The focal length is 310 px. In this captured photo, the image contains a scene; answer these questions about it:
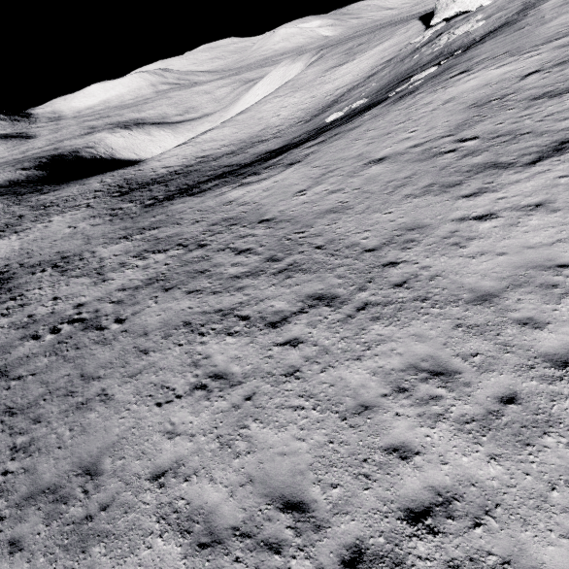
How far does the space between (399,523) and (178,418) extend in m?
5.98

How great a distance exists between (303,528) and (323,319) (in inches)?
206

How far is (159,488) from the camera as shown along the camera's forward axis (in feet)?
23.7

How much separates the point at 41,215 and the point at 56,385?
4163cm

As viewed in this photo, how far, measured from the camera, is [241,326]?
35.1ft

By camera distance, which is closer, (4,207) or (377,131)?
(377,131)

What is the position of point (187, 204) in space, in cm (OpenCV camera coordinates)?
(-825, -684, 2653)

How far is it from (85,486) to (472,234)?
42.7 feet

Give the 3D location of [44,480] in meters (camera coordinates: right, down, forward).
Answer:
(-6.62, 5.39, 8.43)

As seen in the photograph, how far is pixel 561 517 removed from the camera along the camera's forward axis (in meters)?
4.67

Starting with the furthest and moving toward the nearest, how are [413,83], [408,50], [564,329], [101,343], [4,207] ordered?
[4,207], [408,50], [413,83], [101,343], [564,329]

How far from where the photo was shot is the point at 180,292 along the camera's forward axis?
14084mm

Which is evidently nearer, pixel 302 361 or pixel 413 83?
pixel 302 361

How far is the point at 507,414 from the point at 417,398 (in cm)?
159

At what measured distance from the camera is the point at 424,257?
32.3 feet

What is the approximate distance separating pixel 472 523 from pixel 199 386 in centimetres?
706

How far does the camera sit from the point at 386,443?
630 cm

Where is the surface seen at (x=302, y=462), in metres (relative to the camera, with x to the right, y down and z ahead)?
(0.38, 3.80, 6.58)

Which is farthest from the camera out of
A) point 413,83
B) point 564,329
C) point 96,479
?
point 413,83

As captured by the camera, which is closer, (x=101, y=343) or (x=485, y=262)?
(x=485, y=262)

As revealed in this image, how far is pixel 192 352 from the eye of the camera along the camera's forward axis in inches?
414

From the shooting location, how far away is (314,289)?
35.4 feet

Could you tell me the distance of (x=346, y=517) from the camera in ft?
18.4
